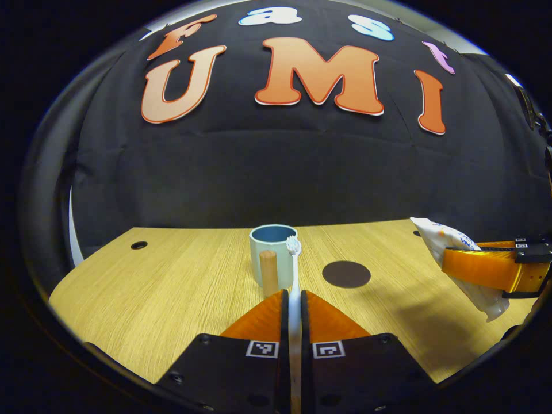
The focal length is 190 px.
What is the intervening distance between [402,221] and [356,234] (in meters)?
0.25

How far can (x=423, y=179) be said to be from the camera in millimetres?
510

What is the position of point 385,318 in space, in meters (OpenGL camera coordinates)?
(0.157, -0.187, -0.185)

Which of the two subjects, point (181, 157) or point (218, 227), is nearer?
point (181, 157)

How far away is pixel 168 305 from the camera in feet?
0.74

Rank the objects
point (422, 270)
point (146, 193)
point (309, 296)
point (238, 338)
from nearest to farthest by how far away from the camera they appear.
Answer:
point (238, 338) < point (309, 296) < point (422, 270) < point (146, 193)

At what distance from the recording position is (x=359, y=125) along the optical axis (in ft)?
1.46

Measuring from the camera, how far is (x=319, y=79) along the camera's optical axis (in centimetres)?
38.2

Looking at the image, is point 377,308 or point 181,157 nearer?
point 377,308

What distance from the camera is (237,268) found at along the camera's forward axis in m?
0.35

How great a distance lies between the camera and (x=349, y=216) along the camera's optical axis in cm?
57.1

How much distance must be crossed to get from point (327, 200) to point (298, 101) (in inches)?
13.54

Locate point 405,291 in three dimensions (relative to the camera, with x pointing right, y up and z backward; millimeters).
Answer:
(226, -171, -232)

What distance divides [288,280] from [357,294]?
4.79 inches

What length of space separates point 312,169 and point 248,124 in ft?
0.75

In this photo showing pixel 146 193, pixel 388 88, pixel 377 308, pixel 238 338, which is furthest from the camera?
pixel 146 193

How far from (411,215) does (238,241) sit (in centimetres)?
64.2

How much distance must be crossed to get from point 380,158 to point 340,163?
0.448ft

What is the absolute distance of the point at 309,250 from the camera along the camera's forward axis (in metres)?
0.41

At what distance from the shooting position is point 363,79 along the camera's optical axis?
37.2cm

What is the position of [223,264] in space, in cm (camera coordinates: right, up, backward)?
(-11.4, -13.8, -36.2)

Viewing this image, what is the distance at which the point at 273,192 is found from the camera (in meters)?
0.53

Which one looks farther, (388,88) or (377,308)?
(388,88)
